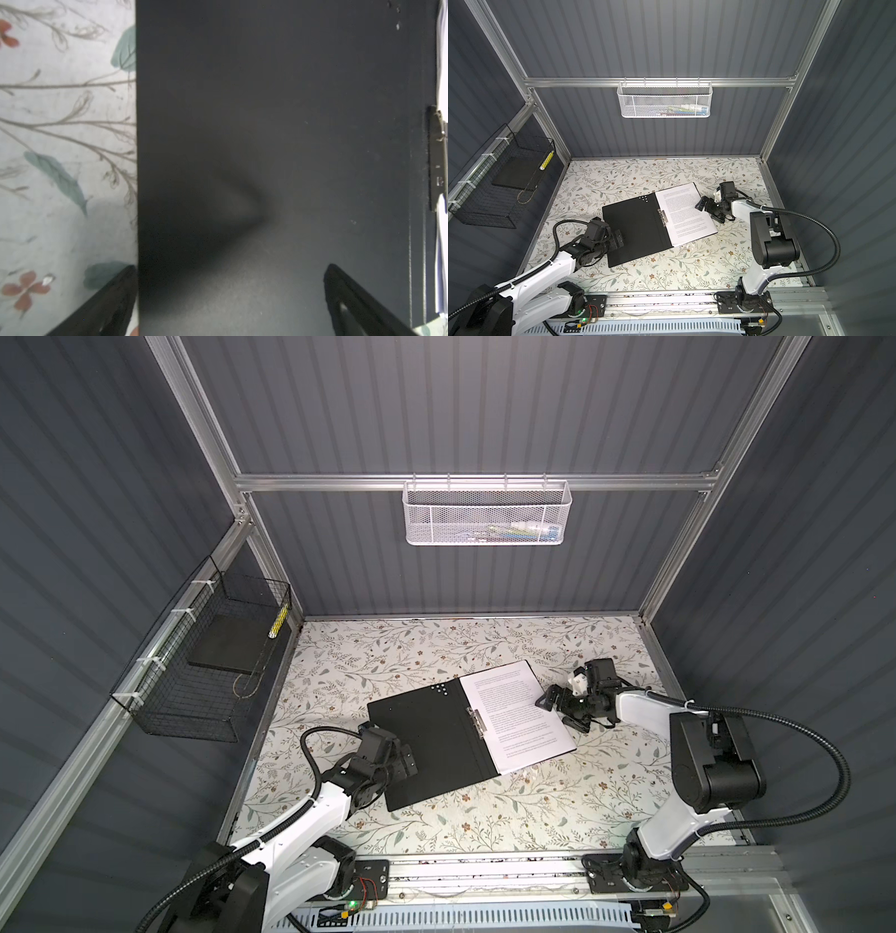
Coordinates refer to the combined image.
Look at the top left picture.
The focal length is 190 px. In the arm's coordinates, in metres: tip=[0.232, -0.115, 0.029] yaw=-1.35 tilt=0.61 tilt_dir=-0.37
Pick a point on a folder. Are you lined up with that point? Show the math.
Folder: pixel (281, 146)
Where the gripper would land if it went straight down: (219, 264)
Offset right in the picture: about 0.040 m
Offset up in the picture: about 0.065 m
Picture right, in the arm's axes = (cos(yaw), sin(yaw)) = (cos(-1.35), sin(-1.35)) = (0.219, -0.976)
Picture up, in the arm's axes = (-sin(yaw), cos(yaw)) = (0.976, 0.219)
Move = offset right * picture right + offset up * picture up = 0.040 * (0.219, -0.976) + 0.065 * (0.976, 0.219) = (0.072, -0.025) m
Goal = tip + move = (0.232, -0.115) + (0.072, -0.025) = (0.304, -0.140) m
Length of the move = sqrt(0.072^2 + (-0.025)^2) = 0.076 m
Lined up (within 0.02 m)? 0.076 >= 0.02, so no
